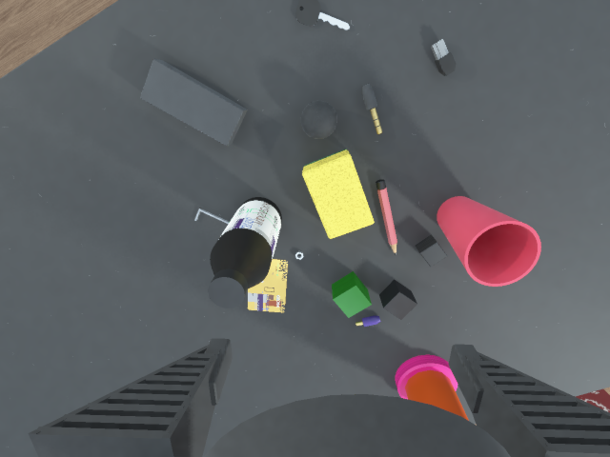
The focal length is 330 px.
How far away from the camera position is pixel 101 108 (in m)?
0.381

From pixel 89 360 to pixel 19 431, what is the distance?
9.63 inches

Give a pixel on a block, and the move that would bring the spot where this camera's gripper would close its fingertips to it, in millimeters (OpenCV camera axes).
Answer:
[351, 294], offset (46, 36, 294)

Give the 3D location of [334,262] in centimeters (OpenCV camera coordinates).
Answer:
(3.9, 4.6, 44.8)

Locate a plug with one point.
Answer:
(371, 105)

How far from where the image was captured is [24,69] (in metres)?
0.368

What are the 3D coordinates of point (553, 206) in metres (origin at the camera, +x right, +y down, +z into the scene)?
(0.306, -0.028, 0.408)

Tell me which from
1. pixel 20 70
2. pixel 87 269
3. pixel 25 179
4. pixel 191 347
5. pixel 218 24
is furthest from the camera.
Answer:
pixel 191 347

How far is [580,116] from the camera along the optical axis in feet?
1.207

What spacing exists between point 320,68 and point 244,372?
45.3 cm

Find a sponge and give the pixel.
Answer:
(337,193)

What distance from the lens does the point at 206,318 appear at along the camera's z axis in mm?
490

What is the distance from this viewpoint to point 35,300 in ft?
1.600

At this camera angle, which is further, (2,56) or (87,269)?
(2,56)

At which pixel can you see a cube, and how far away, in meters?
(431,250), 0.409 meters

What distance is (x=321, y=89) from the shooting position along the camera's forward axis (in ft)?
1.200

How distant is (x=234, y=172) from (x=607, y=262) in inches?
19.53

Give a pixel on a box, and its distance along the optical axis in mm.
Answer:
[193,102], 353 mm

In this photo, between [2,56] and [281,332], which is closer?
[281,332]

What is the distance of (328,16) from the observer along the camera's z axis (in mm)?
337

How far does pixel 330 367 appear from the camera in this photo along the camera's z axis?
519 millimetres

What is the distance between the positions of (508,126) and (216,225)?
0.367m

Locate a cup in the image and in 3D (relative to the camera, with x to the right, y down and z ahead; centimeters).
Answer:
[492, 248], at (20.8, 2.3, 36.8)
